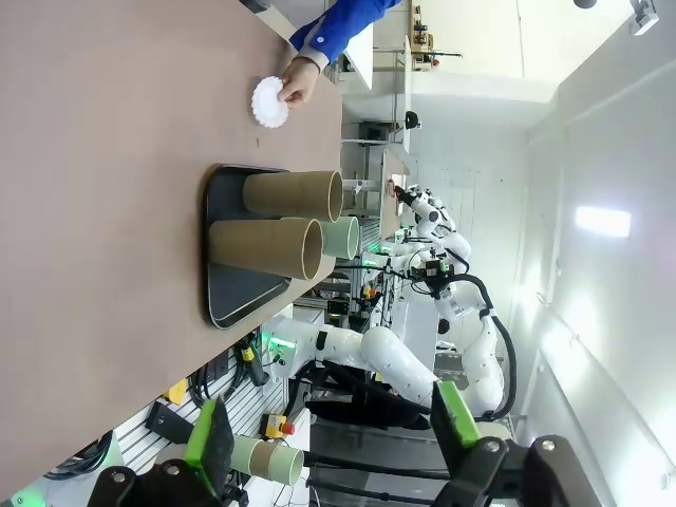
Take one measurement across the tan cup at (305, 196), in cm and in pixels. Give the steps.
Actual size ≈ 17.0 cm
Opposite edges: (243, 196), (342, 196)
Size in pixels = 342 - 243 = 99 px
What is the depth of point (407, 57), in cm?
333.4
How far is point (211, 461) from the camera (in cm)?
10.3
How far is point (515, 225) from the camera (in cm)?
533.9
